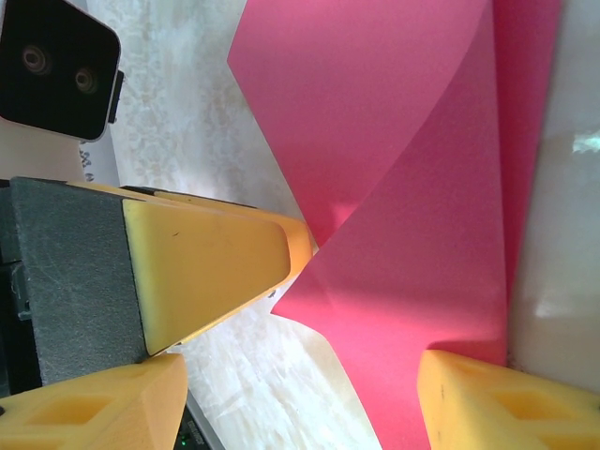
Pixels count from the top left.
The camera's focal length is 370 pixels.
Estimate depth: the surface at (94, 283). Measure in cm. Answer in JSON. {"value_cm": 7.5}
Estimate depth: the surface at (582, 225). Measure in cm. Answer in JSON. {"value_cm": 6.6}
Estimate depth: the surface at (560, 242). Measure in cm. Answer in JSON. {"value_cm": 7.0}
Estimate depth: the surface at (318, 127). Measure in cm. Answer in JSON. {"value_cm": 12.5}
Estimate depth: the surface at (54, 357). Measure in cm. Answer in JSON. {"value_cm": 7.5}
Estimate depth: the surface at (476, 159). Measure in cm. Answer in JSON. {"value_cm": 7.8}
